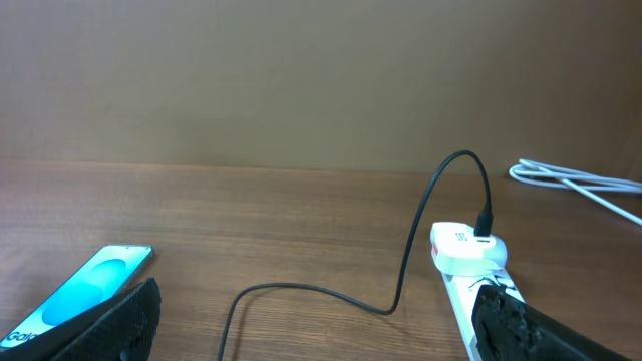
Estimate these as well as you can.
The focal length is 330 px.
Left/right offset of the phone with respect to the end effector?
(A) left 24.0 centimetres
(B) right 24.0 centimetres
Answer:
A
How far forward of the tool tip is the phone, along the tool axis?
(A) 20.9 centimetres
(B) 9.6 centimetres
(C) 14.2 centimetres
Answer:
A
